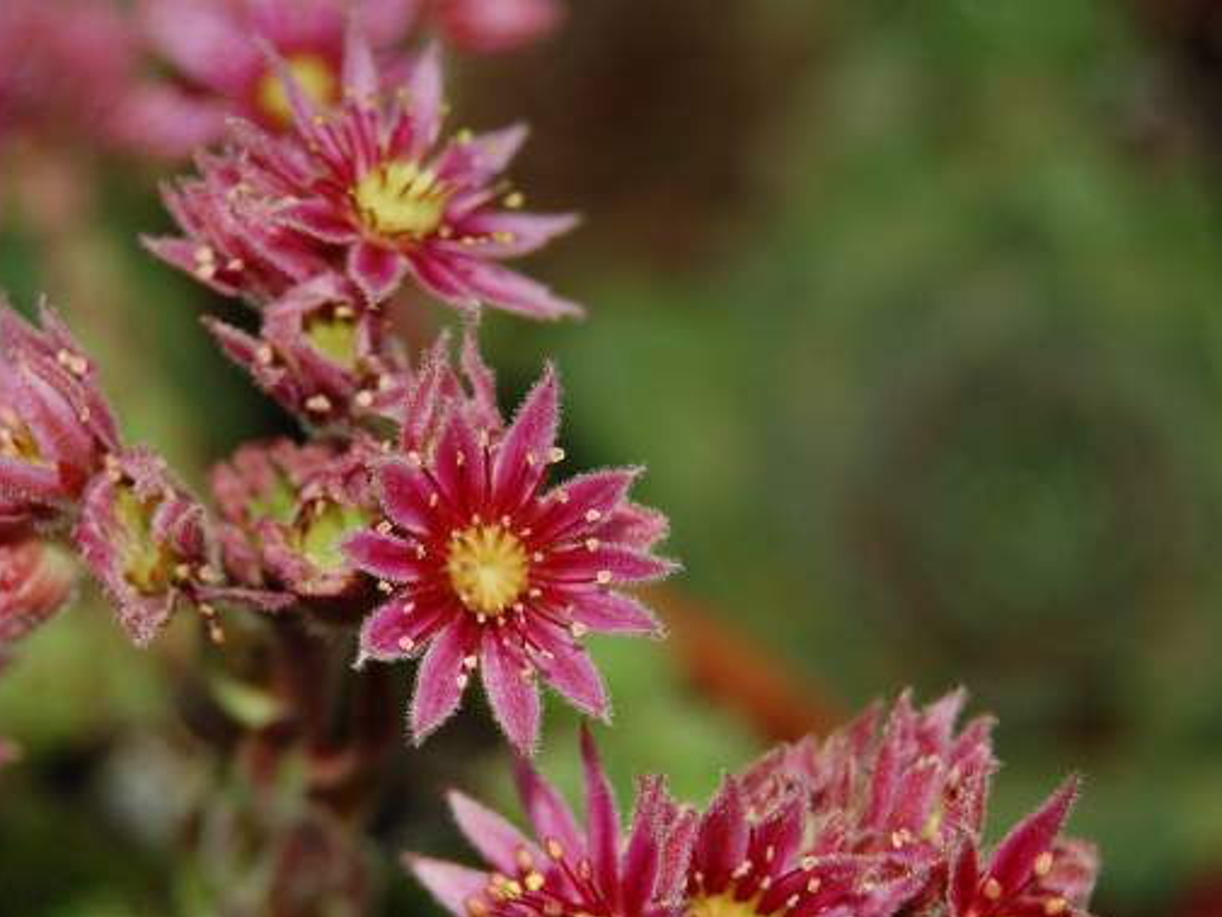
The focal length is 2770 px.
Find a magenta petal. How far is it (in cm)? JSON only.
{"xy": [598, 809], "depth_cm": 17.9}
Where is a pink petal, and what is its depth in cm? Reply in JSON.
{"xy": [528, 443], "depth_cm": 17.9}
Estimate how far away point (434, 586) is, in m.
0.180
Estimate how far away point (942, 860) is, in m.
0.171
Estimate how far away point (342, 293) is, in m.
0.180
